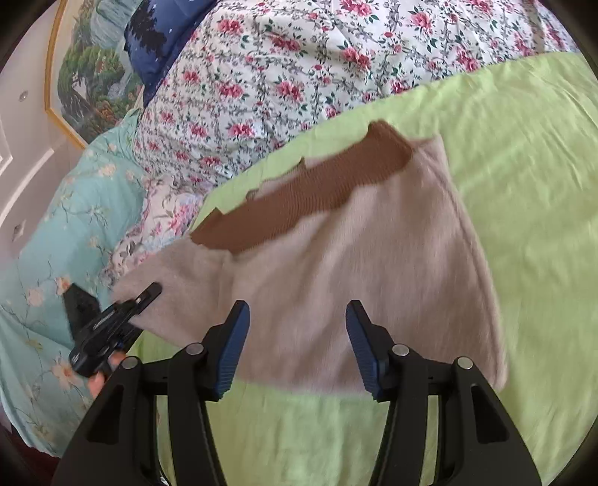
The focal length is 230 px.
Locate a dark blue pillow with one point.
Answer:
(157, 33)

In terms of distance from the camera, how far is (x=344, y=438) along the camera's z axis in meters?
0.132

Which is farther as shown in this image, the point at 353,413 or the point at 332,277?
the point at 332,277

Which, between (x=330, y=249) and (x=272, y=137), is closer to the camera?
(x=330, y=249)

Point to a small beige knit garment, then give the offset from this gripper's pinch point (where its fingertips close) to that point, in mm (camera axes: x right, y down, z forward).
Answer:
(355, 269), offset (50, -18, 64)

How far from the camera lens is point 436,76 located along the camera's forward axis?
9.90 inches

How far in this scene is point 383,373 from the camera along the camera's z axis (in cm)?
6.8

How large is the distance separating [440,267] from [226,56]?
1.547ft

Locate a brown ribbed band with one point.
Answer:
[299, 194]

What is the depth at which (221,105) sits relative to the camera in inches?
15.53

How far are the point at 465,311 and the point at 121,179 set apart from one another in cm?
88.1

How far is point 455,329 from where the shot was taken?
11.3 cm

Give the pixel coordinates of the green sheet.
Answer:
(523, 157)

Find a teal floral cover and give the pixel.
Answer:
[56,243]

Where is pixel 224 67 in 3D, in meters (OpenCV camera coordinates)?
(-0.139, -0.346, 0.326)

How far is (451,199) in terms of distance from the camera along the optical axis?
0.157 m

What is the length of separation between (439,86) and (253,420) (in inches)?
20.22

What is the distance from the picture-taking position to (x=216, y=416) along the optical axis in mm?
211

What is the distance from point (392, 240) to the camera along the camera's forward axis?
183 millimetres

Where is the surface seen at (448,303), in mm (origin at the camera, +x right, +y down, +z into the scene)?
(99, 37, 123)

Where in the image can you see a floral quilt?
[299,75]

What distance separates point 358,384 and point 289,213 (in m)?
0.226

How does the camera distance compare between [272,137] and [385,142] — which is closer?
[385,142]
